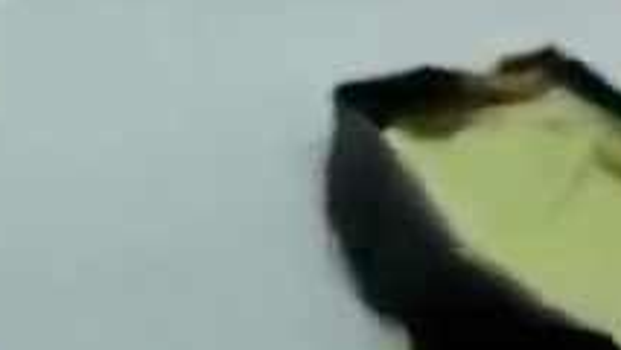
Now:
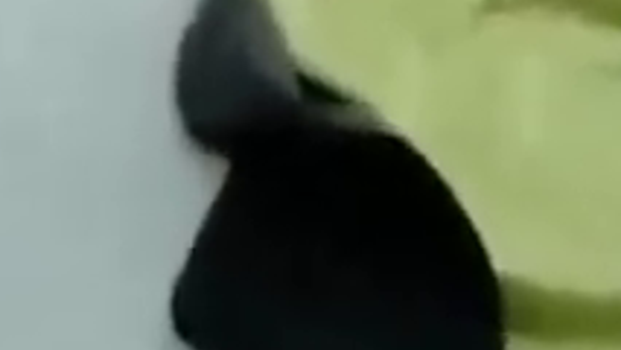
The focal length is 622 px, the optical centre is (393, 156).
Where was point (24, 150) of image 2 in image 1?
[178, 285]
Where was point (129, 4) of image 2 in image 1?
[252, 134]
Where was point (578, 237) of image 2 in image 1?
out of view
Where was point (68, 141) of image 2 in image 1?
[223, 281]
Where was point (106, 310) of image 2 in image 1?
out of view
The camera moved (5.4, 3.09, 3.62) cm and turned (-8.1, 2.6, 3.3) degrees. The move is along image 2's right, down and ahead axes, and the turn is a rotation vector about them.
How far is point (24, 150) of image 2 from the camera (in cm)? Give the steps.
In image 1: (178, 285)
Lens distortion: too large to triangulate
Estimated depth: about 24.6 cm
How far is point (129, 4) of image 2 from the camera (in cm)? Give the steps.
In image 1: (252, 134)
Lens distortion: too large to triangulate
Estimated depth: about 36.6 cm
